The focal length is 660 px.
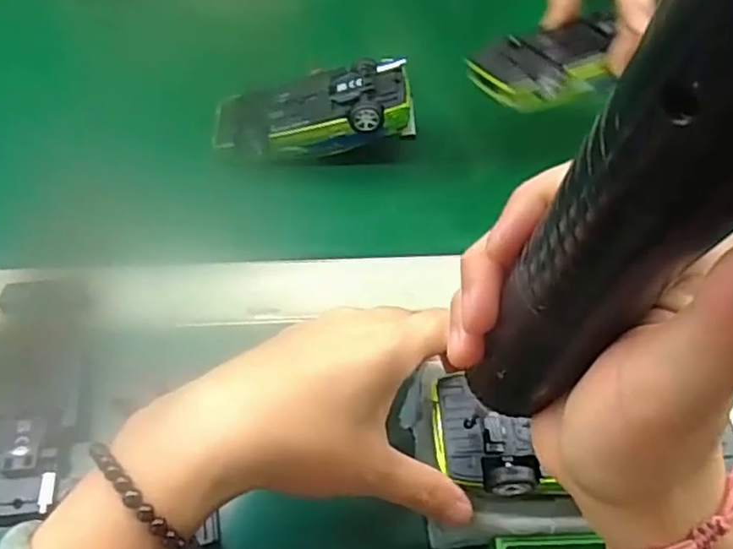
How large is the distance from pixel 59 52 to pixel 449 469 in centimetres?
52.3

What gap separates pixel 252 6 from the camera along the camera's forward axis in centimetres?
65.7

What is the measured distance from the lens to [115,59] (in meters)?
0.620

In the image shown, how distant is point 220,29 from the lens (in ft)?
2.153

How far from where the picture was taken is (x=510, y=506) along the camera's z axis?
285mm

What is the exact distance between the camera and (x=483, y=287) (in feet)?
0.651

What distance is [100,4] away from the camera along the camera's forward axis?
600mm

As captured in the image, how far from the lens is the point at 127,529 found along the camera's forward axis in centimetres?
20.4

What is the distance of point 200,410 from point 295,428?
0.034 metres

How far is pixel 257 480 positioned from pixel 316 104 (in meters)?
0.270

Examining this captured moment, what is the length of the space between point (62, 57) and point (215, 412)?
49.2 centimetres

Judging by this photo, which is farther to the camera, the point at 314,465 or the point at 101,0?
the point at 101,0

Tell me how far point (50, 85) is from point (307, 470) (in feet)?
1.661

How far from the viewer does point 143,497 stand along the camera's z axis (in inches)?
8.12

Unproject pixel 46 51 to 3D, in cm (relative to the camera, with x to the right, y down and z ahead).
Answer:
(-28.8, -20.0, 57.7)

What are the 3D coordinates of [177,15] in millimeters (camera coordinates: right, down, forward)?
(-186, -255, 639)

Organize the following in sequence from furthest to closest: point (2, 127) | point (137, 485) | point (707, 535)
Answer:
1. point (2, 127)
2. point (137, 485)
3. point (707, 535)

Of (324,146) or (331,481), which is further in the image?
(324,146)

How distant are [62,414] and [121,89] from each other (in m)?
0.411

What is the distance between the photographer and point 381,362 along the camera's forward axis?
0.253 metres

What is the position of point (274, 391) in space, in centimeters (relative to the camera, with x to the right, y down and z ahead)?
(-3.3, 4.2, 23.5)

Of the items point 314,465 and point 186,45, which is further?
point 186,45

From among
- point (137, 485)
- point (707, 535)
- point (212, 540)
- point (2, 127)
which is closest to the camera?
point (707, 535)
